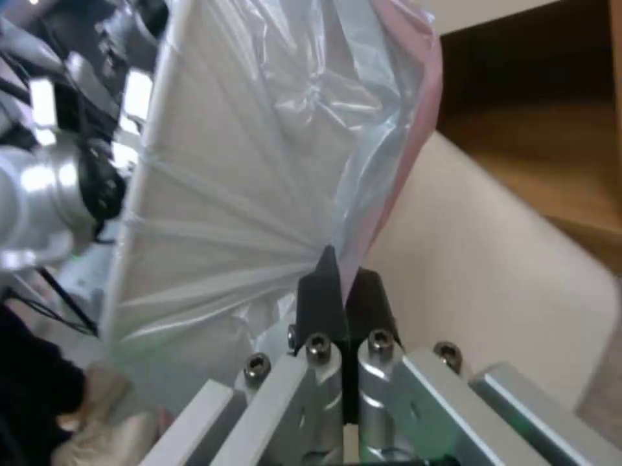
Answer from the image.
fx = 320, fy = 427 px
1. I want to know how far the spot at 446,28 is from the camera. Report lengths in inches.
14.4 in
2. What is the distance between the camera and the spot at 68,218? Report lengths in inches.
13.0 in
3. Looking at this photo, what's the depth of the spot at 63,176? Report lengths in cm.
31.8 cm
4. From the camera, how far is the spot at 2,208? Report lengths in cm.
30.0 cm
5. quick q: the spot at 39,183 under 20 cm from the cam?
No
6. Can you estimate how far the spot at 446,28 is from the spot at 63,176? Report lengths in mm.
437 mm
